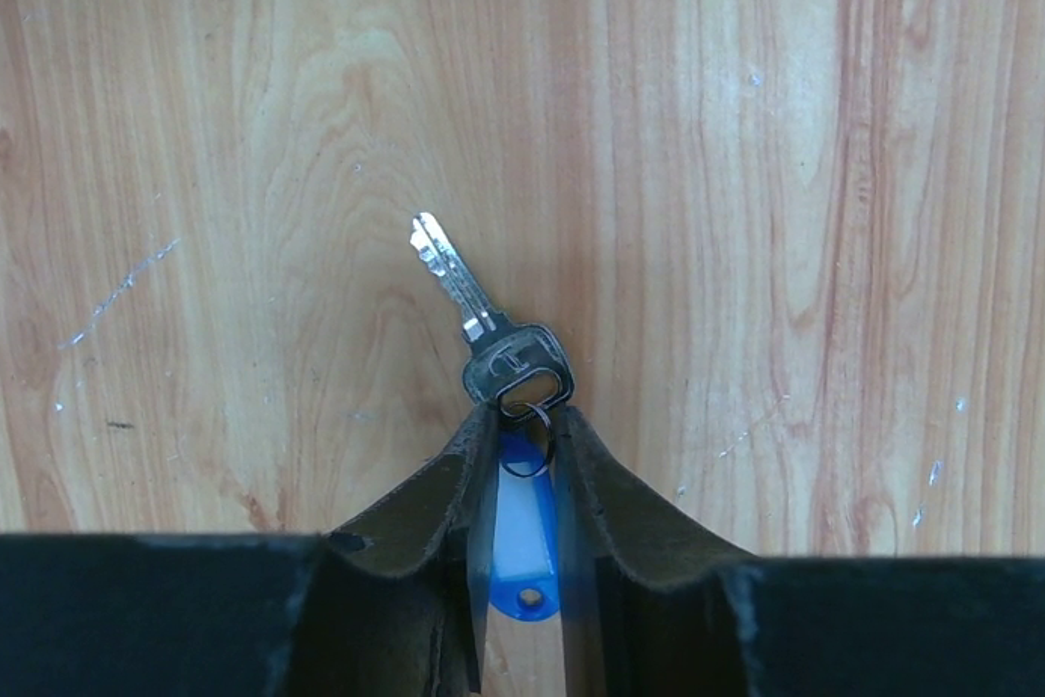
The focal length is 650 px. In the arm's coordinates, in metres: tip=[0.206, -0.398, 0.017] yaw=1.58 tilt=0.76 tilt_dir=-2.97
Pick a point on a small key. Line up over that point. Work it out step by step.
Small key: at (519, 364)
Where the gripper would land: (527, 417)
Offset right in the image ~ -0.002 m
Offset up in the image ~ 0.013 m
Image right, in the arm's axes = (cos(yaw), sin(yaw)) = (cos(1.58), sin(1.58)) = (-0.009, 1.000)
Image up, in the arm's axes = (-sin(yaw), cos(yaw)) = (-1.000, -0.009)
Move = offset right * image right + offset up * image up = -0.002 * (-0.009, 1.000) + 0.013 * (-1.000, -0.009) = (-0.013, -0.002) m
New position = tip + move = (0.206, -0.398) + (-0.013, -0.002) = (0.193, -0.400) m
Length of the move = sqrt((-0.013)**2 + (-0.002)**2) = 0.013 m
Lined up already (within 0.02 m)? 0.013 < 0.02, so yes
